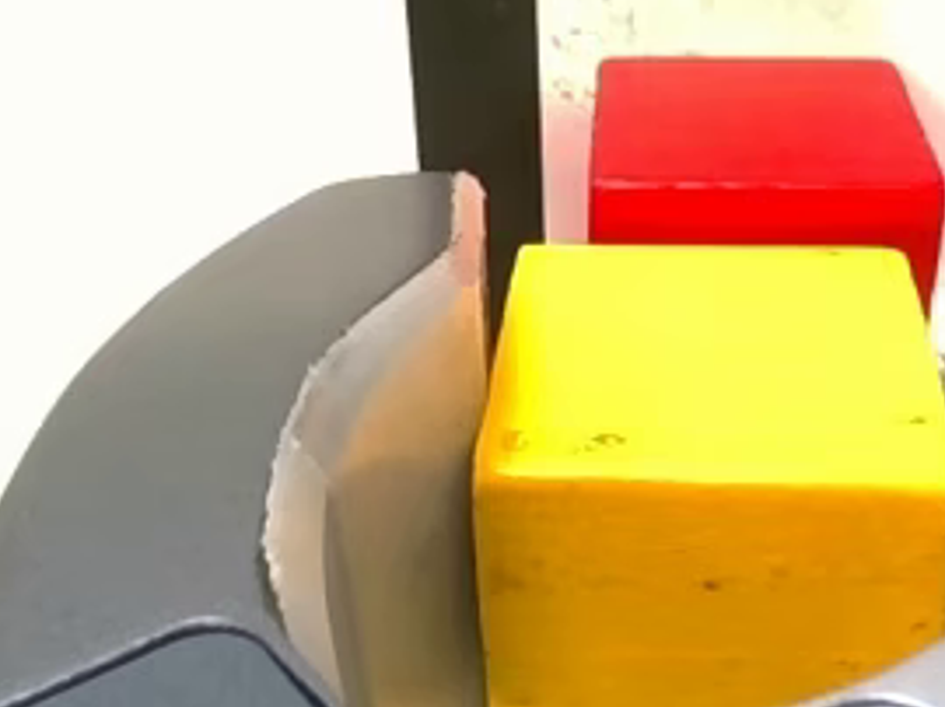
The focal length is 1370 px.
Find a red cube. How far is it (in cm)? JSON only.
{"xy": [712, 148], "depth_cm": 16.1}
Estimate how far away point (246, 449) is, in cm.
8.7
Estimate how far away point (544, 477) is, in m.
0.108
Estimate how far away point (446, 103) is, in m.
0.196
